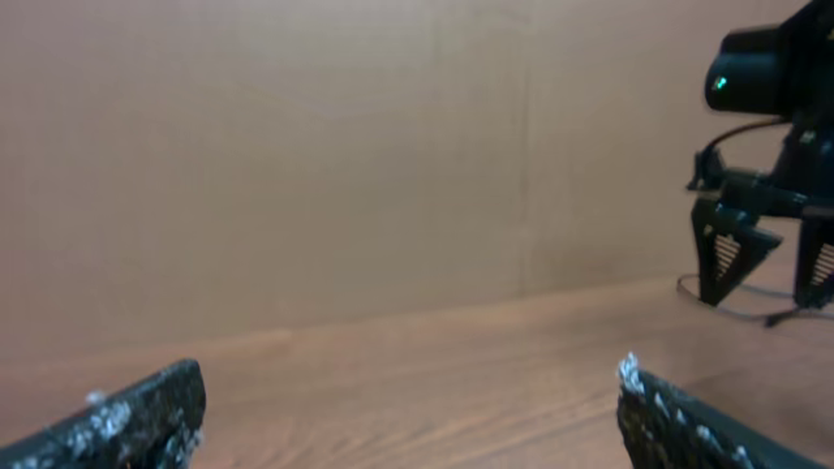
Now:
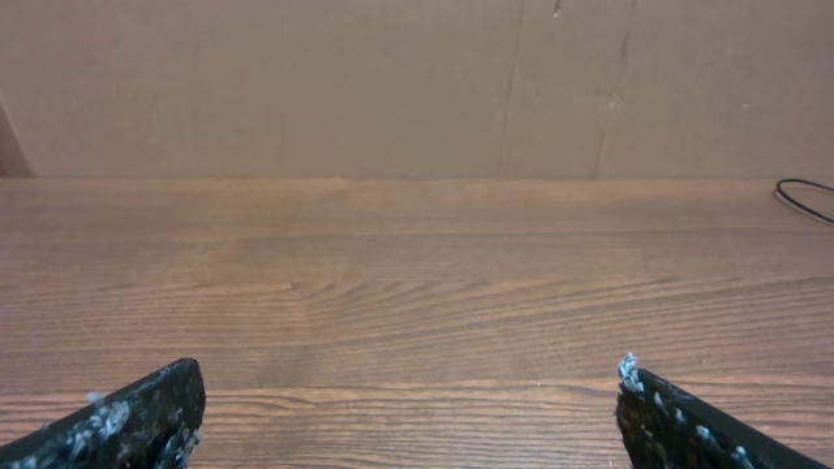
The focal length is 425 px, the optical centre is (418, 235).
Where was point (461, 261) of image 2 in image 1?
[406, 405]
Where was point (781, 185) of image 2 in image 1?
[681, 282]
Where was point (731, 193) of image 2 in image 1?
[643, 295]
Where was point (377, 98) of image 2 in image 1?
[313, 250]
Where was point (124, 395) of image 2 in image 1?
on the gripper
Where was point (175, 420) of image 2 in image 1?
on the gripper
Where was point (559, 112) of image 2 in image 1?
[481, 243]
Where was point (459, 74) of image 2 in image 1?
[386, 221]
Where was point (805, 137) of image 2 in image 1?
[689, 238]
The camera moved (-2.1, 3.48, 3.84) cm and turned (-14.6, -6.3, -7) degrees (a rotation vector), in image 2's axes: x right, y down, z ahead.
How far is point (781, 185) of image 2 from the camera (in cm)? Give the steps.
Match in image 1: (681, 282)
Lens distortion: small
Corrected for the turn = (681, 282) rotated by (14.6, 6.3, 7) degrees = (747, 210)
Parallax in x = 747 - 781 = -34 px
Pixels from centre = 747 - 418 = 329 px
Depth = (focal length × move right - pixels from centre × move ahead) / parallax = (425 × (-2.1) - 329 × 3.84) / (-34) = (-892.5 - 1263.36) / (-34) = -2155.86 / (-34) = 63.4 cm
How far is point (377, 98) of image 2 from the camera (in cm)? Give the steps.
Match in image 1: (313, 250)
Lens distortion: small
Corrected for the turn = (313, 250) rotated by (14.6, 6.3, 7) degrees = (365, 131)
Parallax in y = 131 - 98 = 33 px
Pixels from centre = 131 - 235 = -104 px
Depth = (focal length × move down - pixels from centre × move ahead) / parallax = (425 × 3.48 - (-104) × 3.84) / 33 = (1479 - (-399.36)) / 33 = 1878.36 / 33 = 56.9 cm
